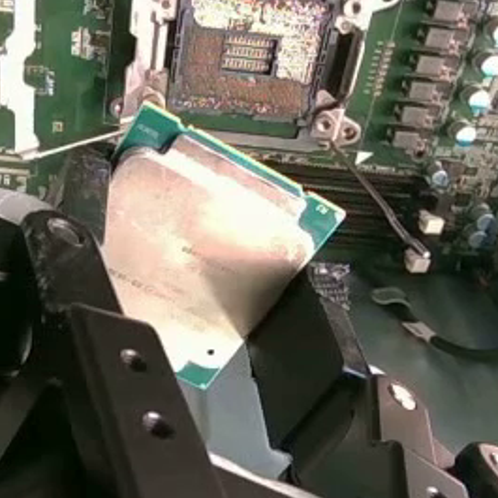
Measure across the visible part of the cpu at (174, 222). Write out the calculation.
Physical size ~ 4.0 cm
Edge pixels: (113, 172), (273, 303)
Size in the image = sqrt((273 - 113)**2 + (303 - 172)**2) = 207 px
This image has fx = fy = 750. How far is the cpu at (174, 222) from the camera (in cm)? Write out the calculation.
Depth = focal length * physical size / size in the image = 750 * 4.0 / 207 = 14.5 cm
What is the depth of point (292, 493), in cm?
9.2
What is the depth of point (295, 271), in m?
0.14
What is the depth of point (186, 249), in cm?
14.4
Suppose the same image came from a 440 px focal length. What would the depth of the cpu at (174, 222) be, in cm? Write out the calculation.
Depth = focal length * physical size / size in the image = 440 * 4.0 / 207 = 8.5 cm
